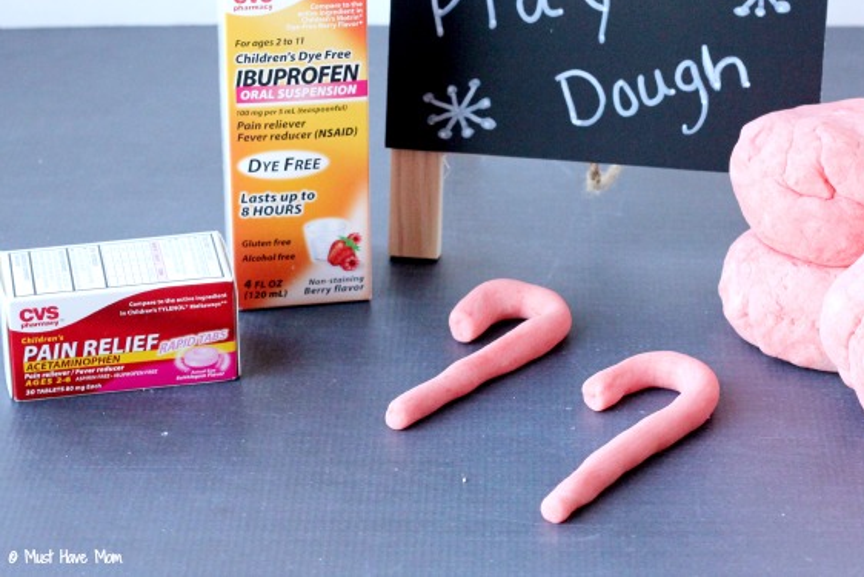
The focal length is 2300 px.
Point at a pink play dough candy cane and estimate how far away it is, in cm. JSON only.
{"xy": [492, 354], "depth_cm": 86.2}
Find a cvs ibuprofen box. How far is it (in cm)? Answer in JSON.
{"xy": [294, 117], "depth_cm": 87.7}
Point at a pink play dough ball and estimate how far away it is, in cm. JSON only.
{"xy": [840, 177], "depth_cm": 83.6}
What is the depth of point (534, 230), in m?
0.974
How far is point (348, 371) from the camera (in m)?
0.871
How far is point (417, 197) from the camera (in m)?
0.942
